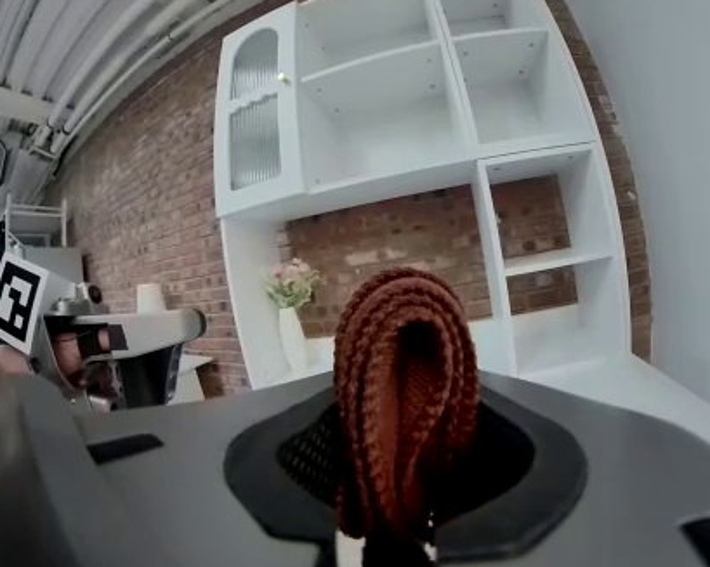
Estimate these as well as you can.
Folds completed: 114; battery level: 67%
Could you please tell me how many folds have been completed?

114 folds

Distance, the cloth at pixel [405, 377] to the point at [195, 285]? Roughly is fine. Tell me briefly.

I'd say 57 in.

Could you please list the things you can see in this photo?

I can see a folded reddish-brown cloth, a white shelving unit, a vase of flowers, a brick wall and part of a robotic device.

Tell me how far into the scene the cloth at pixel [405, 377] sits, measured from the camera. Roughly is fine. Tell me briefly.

Approximately 3 in.

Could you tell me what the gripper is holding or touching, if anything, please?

The gripper is holding a folded reddish-brown cloth.

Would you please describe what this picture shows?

The picture shows a gripper's view of a folded reddish-brown knitted cloth, with a white cabinet and a brick wall behind it.

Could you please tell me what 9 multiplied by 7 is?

It is 63.

